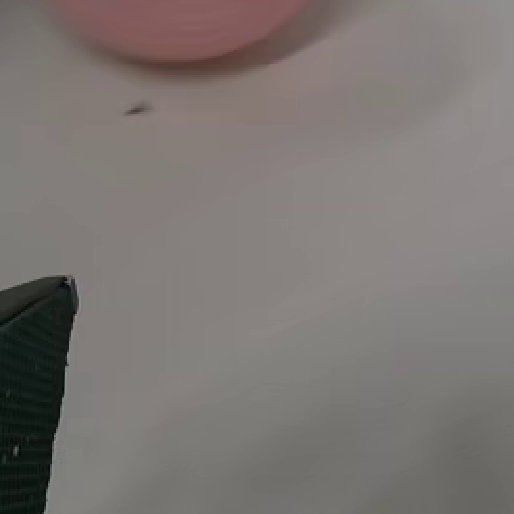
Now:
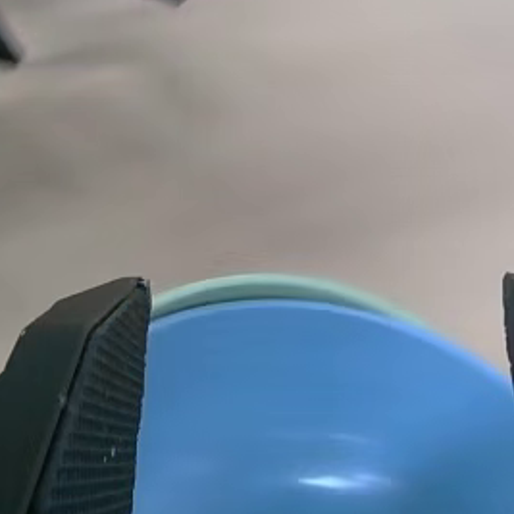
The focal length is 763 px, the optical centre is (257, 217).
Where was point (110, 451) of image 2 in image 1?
on the gripper
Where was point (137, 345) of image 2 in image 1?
on the gripper
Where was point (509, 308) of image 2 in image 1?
on the gripper
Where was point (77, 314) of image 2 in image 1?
on the gripper
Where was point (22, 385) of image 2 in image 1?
on the gripper
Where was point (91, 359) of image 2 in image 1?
on the gripper
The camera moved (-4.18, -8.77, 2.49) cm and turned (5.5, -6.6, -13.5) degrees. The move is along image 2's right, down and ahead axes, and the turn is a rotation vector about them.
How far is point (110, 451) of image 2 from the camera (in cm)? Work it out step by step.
Same point in image 1: it moves with the camera, so can't triangulate
Estimated depth ≈ 7.8 cm
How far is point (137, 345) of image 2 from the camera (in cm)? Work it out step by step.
Same point in image 1: it moves with the camera, so can't triangulate
Estimated depth ≈ 9.4 cm
